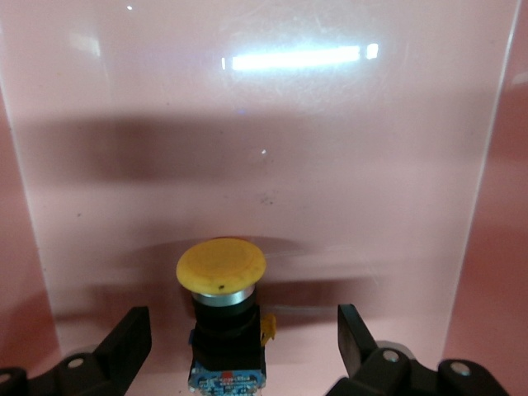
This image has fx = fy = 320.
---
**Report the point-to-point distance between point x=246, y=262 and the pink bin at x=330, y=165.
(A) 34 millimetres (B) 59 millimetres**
B

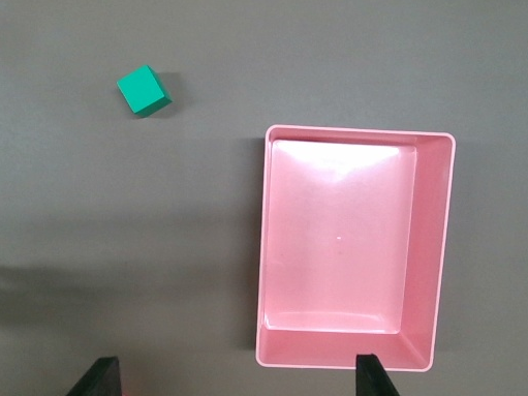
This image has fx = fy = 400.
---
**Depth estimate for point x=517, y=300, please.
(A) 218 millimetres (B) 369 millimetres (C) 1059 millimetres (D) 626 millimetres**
D

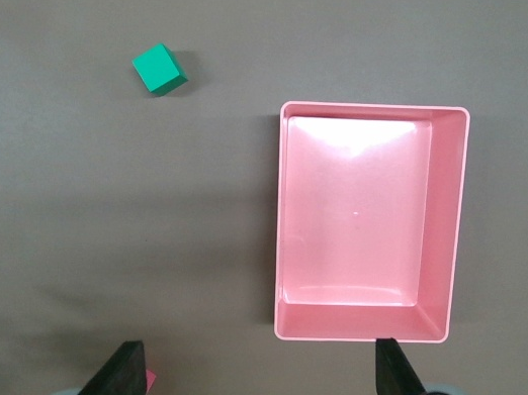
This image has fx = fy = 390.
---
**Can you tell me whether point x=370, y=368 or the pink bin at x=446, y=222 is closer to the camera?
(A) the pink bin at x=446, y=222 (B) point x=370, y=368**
A

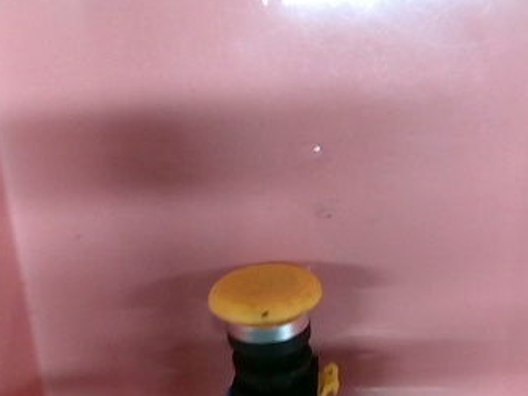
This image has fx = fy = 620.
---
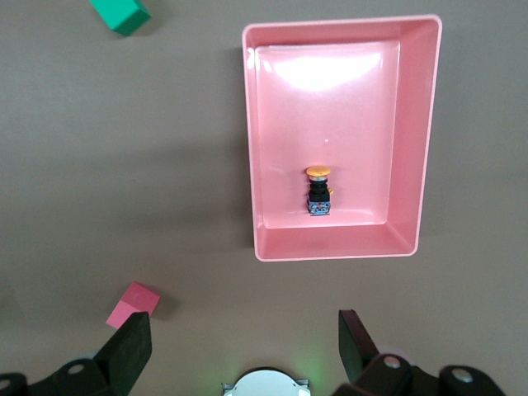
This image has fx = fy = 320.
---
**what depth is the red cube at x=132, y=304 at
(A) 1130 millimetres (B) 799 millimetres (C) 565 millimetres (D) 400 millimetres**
C

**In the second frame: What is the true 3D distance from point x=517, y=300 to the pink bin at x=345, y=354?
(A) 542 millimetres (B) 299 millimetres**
B

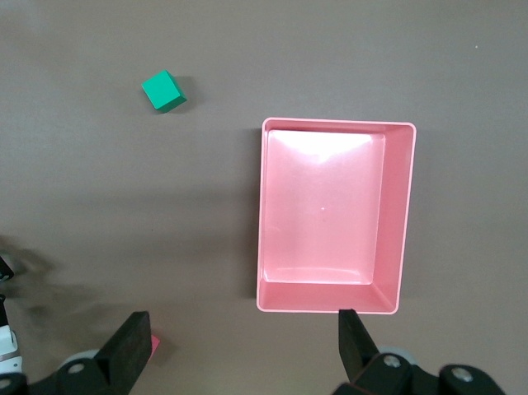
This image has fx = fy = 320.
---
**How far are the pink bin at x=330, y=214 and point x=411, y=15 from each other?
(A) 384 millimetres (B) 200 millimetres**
A

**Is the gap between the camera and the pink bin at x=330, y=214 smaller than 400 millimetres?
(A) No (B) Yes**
A

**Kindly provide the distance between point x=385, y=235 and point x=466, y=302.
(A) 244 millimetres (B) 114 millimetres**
A

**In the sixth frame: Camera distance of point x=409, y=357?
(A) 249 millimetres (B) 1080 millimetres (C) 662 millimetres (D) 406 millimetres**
C

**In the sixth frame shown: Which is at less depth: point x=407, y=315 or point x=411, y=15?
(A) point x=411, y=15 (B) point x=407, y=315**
A

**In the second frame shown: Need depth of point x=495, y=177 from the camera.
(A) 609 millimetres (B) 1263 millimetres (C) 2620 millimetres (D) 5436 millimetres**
A

